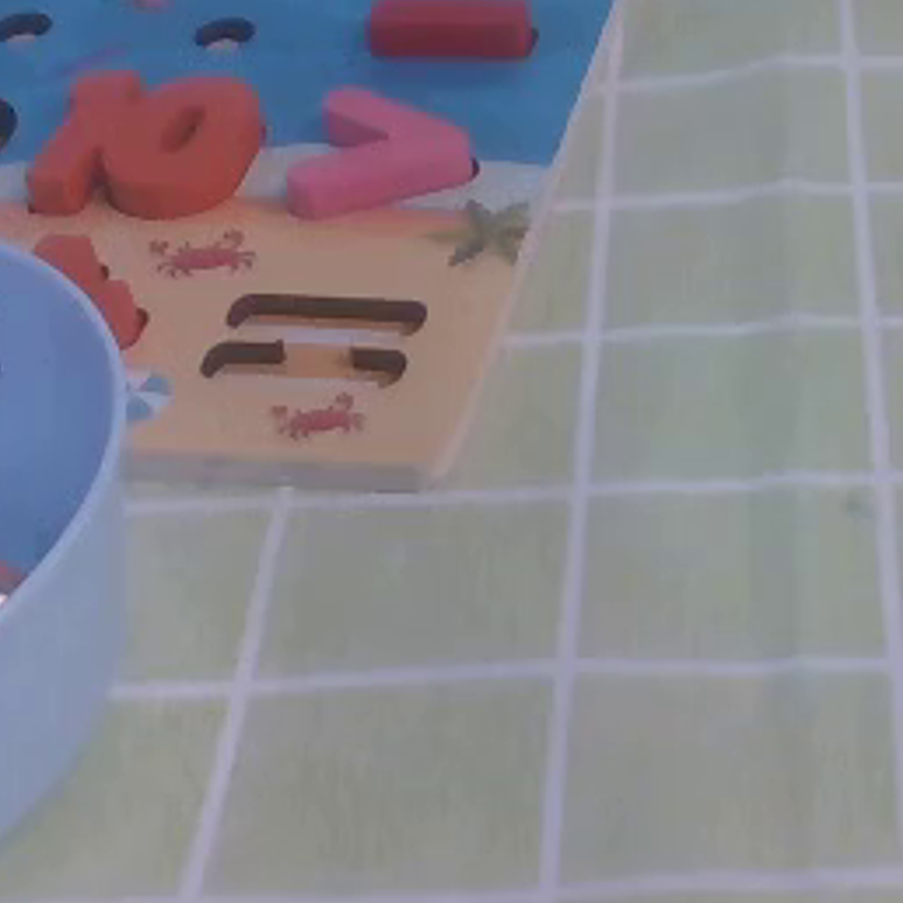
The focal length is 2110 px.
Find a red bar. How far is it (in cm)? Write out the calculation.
Position in the image: (449, 22)
Edges: (365, 28), (533, 28)
Size in the image = 533 - 365 = 168 px
Physical size ≈ 3.4 cm
Distance from the camera = focal length * physical size / size in the image = 2110 * 3.4 / 168 = 42.7 cm
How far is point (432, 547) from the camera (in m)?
0.328
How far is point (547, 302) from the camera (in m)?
0.372
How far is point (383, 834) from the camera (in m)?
0.286
